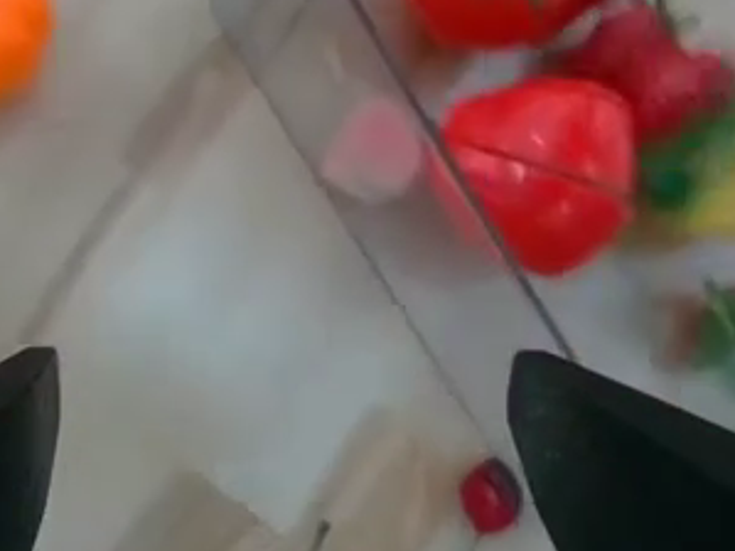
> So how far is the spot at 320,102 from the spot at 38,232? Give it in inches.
4.0 inches
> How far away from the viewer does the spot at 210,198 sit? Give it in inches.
9.7 inches
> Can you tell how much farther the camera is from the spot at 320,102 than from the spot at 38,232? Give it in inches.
1.6 inches
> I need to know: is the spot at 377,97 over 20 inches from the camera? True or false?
false
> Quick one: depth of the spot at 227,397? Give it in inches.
9.6 inches
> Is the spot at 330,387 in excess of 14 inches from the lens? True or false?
false
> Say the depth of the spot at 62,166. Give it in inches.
8.9 inches
